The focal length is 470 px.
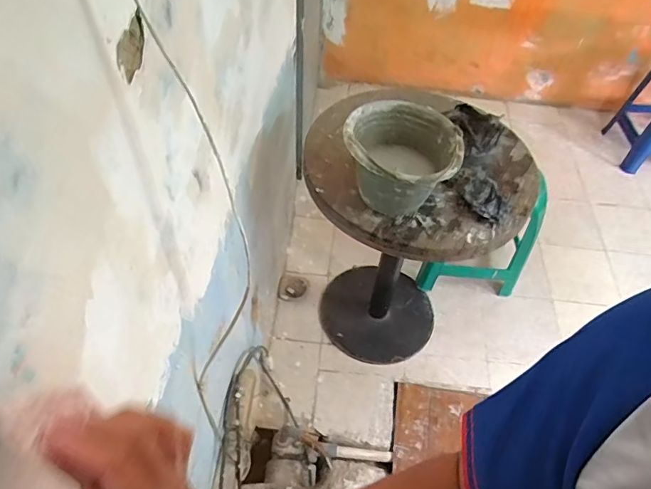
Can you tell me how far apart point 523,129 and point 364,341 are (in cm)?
160.7

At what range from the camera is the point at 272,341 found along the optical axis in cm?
167.2

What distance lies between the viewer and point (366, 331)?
1723mm

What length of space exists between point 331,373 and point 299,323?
224 mm

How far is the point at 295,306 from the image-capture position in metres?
1.79

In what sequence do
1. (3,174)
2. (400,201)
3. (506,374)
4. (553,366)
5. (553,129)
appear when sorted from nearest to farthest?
(553,366) → (3,174) → (400,201) → (506,374) → (553,129)

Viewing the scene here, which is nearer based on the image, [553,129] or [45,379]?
[45,379]

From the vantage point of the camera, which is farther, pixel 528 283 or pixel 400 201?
pixel 528 283

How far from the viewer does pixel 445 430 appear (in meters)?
1.50

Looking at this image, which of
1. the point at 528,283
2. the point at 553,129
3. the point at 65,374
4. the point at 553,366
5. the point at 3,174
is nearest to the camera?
the point at 553,366

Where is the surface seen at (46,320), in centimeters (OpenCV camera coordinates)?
(-22.2, 6.2, 38.8)

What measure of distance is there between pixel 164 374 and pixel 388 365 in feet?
3.62

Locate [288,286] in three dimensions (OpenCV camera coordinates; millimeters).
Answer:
(-142, 168, 1851)

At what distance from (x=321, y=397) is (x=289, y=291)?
0.45 metres

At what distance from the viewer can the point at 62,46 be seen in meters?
0.37

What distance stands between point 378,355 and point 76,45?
1452mm

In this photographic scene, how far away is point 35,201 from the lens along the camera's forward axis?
0.36 m

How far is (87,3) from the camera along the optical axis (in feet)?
1.32

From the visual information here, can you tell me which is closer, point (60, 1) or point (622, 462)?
point (622, 462)

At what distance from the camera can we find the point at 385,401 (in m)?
1.57

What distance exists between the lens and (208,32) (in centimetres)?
73.0

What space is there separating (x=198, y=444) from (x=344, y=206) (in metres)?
0.60

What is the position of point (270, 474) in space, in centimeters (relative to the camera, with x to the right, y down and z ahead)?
(-16.7, 70.6, 141.9)
